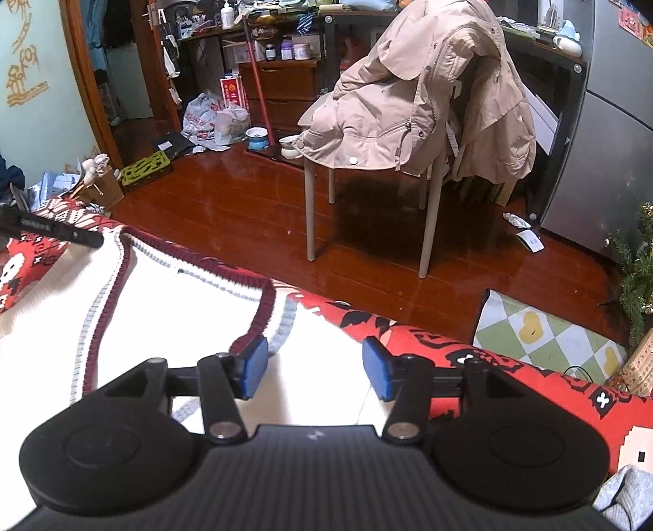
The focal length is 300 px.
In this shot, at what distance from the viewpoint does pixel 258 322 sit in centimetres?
20.3

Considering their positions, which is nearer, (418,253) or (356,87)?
(356,87)

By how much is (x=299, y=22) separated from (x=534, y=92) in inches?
39.79

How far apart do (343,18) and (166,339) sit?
121.0 cm

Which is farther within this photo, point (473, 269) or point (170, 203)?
point (170, 203)

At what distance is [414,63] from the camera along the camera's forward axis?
17.51 inches

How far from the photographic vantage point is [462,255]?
36.33 inches

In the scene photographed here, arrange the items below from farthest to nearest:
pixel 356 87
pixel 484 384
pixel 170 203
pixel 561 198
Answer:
pixel 170 203, pixel 561 198, pixel 356 87, pixel 484 384

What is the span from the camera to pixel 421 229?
102.7cm

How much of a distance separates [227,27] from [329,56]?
29.51 inches

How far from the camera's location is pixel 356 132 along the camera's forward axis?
23.60 inches

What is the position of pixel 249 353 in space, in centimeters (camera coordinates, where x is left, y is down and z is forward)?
(2.3, 3.0, 10.2)

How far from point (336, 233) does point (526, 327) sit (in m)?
0.696

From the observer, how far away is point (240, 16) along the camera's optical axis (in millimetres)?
1120

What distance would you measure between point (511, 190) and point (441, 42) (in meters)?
0.912

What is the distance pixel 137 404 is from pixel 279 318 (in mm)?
151

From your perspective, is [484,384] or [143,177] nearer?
[484,384]

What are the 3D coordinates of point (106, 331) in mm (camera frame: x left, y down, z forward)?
(175, 52, 208)

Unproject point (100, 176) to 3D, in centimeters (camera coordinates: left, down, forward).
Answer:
(107.2, -46.3, 118.8)

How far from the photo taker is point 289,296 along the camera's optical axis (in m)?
0.224

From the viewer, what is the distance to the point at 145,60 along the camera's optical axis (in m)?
1.880

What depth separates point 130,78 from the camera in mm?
2150

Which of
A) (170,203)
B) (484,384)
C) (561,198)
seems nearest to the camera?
(484,384)
